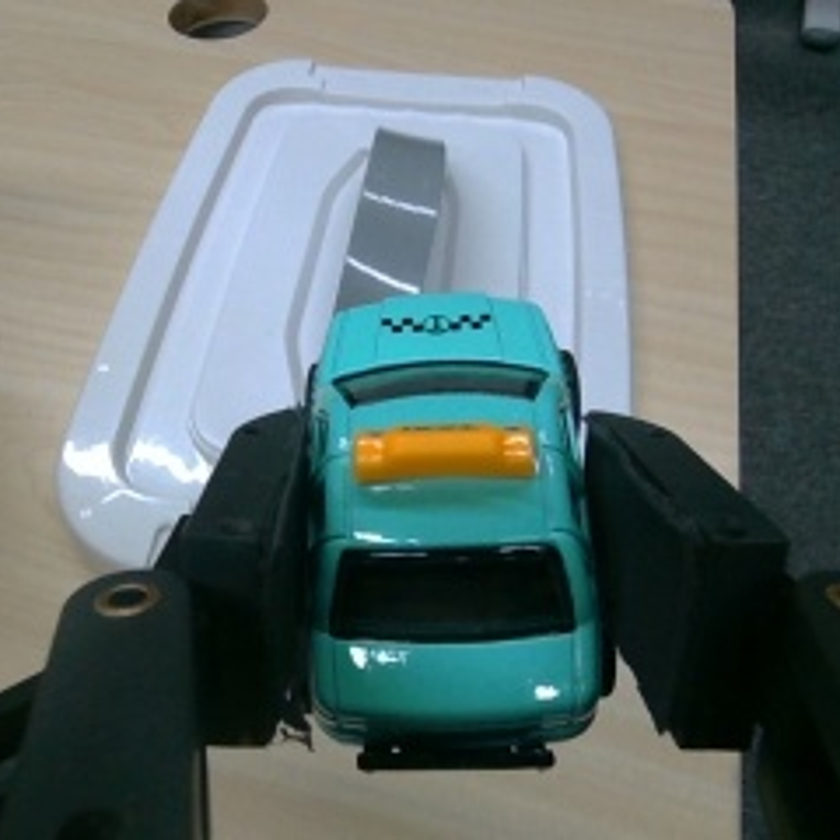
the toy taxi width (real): 0.03 m
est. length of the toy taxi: 0.06 m
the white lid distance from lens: 0.26 m
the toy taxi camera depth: 0.09 m
